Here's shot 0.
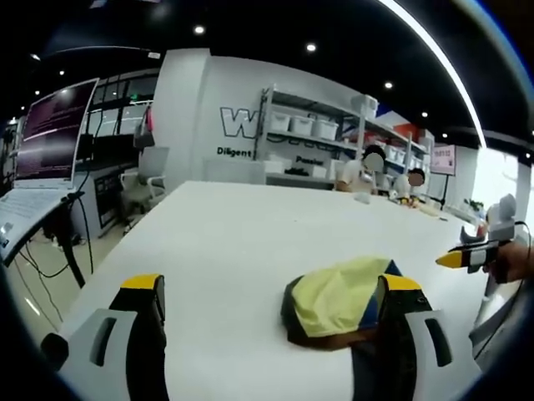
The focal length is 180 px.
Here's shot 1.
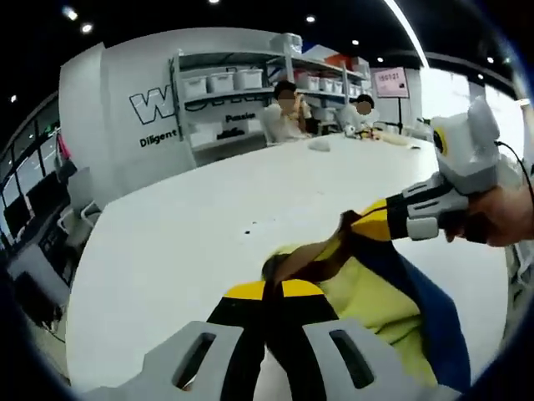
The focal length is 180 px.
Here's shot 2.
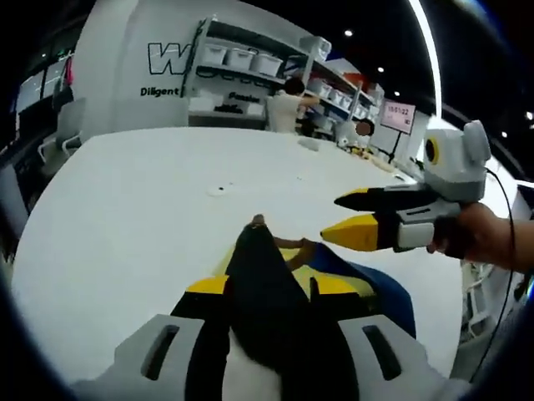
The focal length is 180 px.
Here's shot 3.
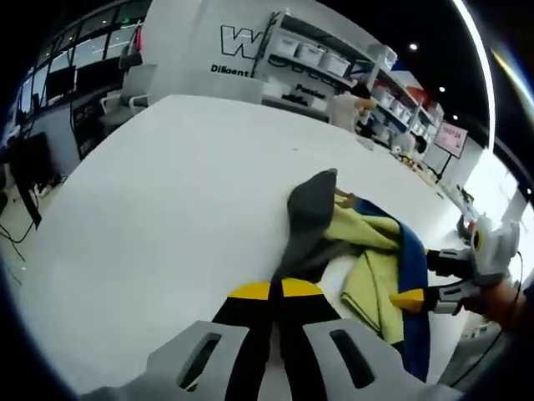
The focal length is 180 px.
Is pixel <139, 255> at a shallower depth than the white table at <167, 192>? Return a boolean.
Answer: true
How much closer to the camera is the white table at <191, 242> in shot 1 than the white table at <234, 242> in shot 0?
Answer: 7 cm
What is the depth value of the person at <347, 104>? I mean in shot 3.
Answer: approx. 141 cm
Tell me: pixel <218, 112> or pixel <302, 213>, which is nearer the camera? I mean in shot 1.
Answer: pixel <302, 213>
